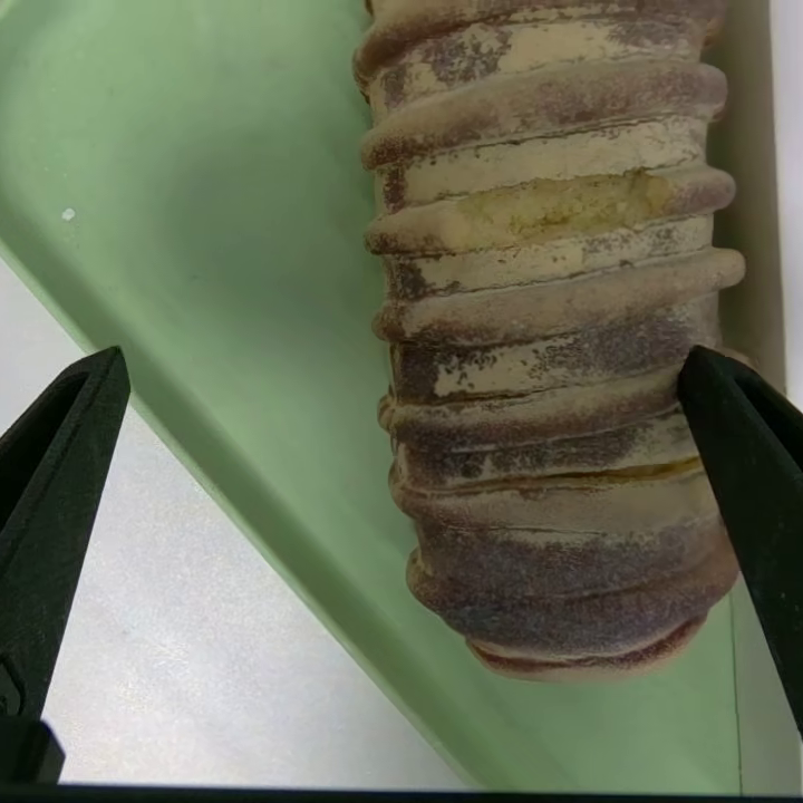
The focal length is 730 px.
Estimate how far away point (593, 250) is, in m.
0.118
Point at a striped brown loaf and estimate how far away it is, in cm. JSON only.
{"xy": [548, 98], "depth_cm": 11.2}
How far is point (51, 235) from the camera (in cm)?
16.7
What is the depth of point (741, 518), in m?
0.096
